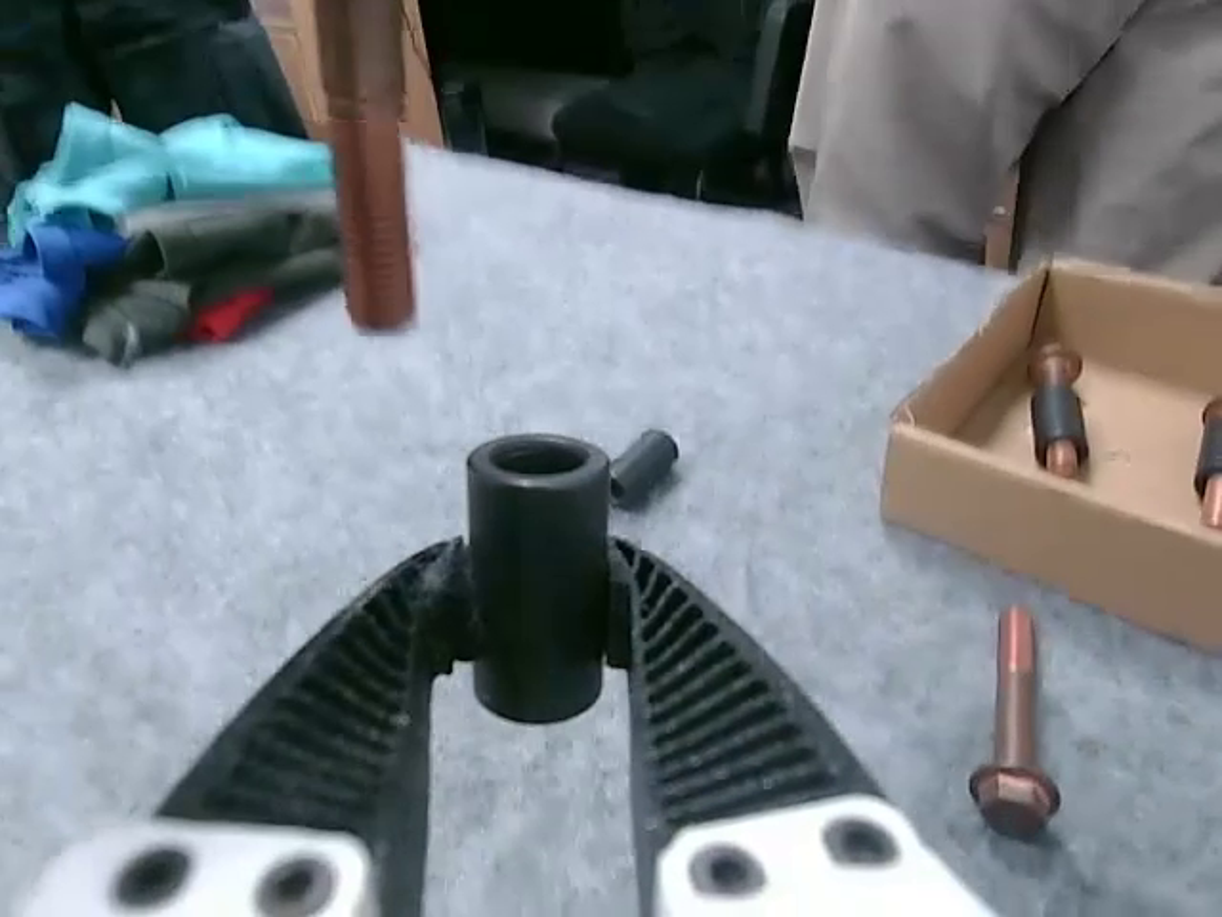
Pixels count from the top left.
Input: Tell me how wide the black cylindrical sleeve at (537, 575) is. Use millimetres. Roughly is fine. Just the number.
Output: 18
Input: How far into the scene is the black cylindrical sleeve at (537, 575), counting from the camera? Use millimetres. Roughly is fine. Just the number.
Output: 114
Input: How much length does the black cylindrical sleeve at (537, 575) have? Use millimetres. Roughly is fine. Just the number.
Output: 41
